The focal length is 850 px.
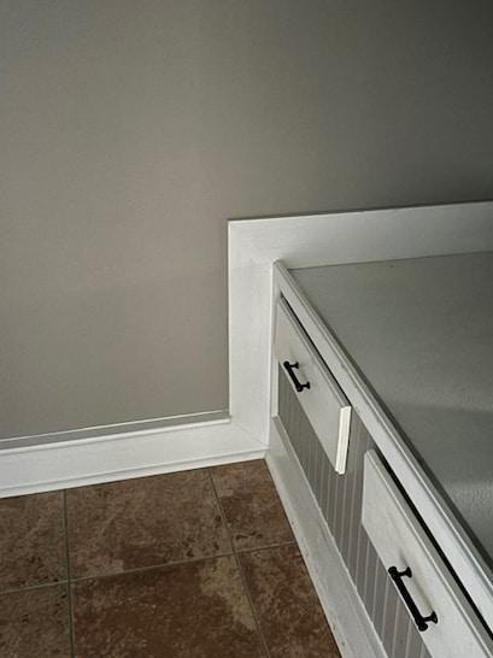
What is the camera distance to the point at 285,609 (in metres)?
1.61

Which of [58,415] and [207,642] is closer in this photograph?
[207,642]

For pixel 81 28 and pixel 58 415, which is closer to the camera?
pixel 81 28

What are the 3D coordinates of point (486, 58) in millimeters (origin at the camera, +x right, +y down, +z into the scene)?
(479, -540, 1678)

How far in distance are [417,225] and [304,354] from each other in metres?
0.41

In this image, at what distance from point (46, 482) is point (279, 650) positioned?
68 cm

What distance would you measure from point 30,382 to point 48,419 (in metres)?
0.10

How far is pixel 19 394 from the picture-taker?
1.81 m

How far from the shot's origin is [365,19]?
5.24 feet

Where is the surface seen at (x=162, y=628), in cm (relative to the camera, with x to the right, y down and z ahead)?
(-15, 55, 157)

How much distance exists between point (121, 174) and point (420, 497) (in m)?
0.87

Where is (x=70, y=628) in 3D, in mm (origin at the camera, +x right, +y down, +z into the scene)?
(-322, 548, 1566)

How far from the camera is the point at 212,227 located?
5.69 feet

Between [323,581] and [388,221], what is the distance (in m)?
0.74

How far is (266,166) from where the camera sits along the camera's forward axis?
1.69 meters

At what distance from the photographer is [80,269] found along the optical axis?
1716 mm

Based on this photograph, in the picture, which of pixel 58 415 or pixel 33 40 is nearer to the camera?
pixel 33 40

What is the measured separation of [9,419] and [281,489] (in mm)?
613

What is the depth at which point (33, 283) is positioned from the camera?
5.61ft

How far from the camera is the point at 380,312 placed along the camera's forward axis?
1.60 metres

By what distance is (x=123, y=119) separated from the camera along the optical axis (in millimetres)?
1590
